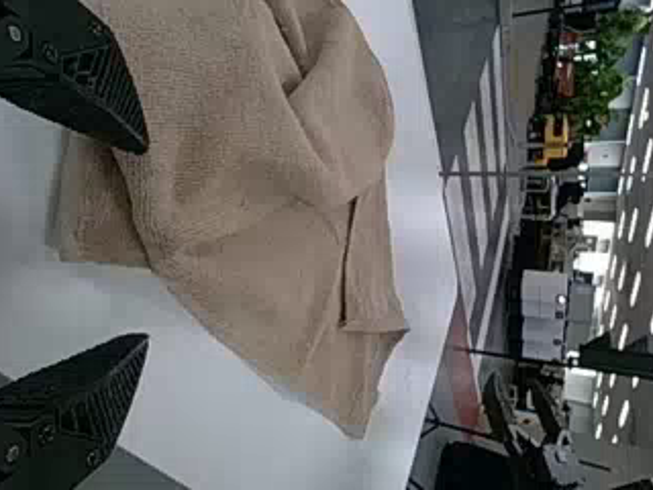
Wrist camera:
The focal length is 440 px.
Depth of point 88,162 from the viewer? Approximately 21 centimeters.
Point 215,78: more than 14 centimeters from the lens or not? Yes.
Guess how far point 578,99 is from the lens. Approximately 937 centimeters.
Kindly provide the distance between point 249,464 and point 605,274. Approximately 1063 centimeters.
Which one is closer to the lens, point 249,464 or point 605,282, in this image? Point 249,464.
